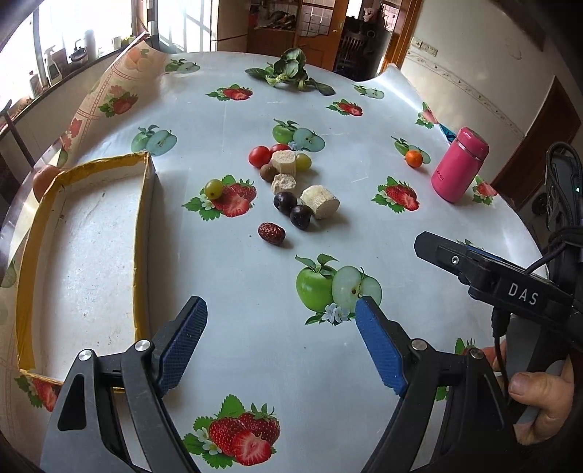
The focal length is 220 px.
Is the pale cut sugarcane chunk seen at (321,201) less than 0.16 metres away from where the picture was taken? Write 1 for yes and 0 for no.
0
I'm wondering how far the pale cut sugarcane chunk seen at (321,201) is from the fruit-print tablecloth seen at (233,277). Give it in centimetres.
That's roughly 12.4 centimetres.
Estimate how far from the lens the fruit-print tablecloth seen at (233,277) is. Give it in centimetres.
About 22.0 centimetres from the camera.
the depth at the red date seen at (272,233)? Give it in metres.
That's 0.236 metres.
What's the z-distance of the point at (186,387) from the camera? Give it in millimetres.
152 millimetres, roughly.
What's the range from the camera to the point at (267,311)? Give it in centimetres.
Somewhere near 20.1 centimetres.
